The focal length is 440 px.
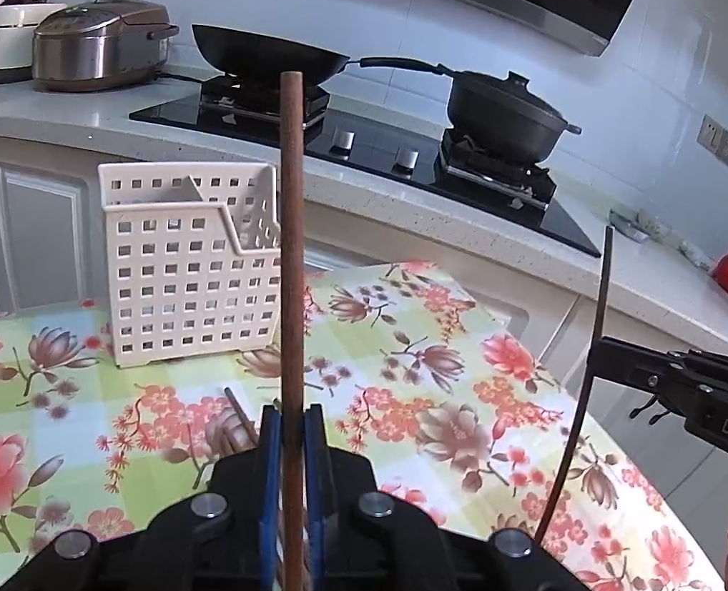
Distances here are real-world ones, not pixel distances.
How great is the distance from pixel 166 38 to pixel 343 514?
1.098m

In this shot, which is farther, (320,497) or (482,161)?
(482,161)

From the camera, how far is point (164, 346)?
32.3cm

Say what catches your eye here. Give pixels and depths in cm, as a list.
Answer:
- chopstick [290,241]: 11.4 cm

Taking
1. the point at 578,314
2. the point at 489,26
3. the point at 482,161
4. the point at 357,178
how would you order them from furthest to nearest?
the point at 489,26, the point at 482,161, the point at 578,314, the point at 357,178

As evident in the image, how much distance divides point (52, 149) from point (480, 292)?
2.381ft

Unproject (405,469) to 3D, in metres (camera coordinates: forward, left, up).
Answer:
(0.322, -0.035, -0.133)

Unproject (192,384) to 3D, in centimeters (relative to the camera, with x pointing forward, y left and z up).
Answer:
(32.5, 13.5, -7.1)

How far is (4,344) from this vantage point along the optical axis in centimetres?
28.1

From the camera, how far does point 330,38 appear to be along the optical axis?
963mm

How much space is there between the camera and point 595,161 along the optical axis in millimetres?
1049

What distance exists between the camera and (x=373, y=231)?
1.949ft

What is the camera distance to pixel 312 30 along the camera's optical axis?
95.4cm

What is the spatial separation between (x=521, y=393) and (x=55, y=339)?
0.461 metres

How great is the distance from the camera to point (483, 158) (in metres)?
0.735

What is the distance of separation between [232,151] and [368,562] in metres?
0.564

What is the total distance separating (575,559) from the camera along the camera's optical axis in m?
0.283

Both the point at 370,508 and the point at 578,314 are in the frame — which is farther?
the point at 578,314
